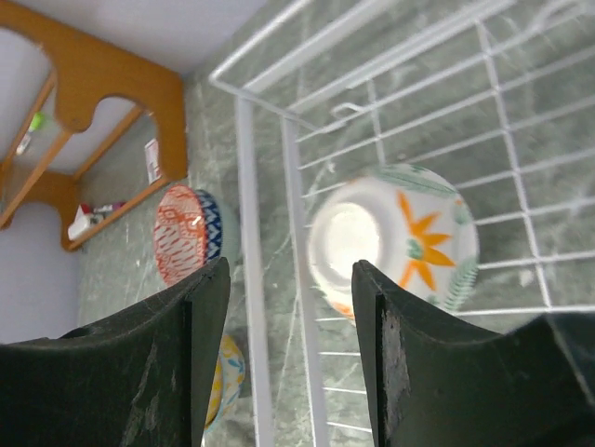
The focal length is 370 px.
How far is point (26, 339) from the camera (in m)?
0.772
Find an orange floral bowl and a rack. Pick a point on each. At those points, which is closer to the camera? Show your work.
Orange floral bowl: pixel (400, 218), depth ≈ 20.8 cm
Rack: pixel (548, 18), depth ≈ 24.8 cm
Compare the depths: 20.8 < 24.8
Answer: orange floral bowl
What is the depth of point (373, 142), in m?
0.336
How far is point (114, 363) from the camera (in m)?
0.061
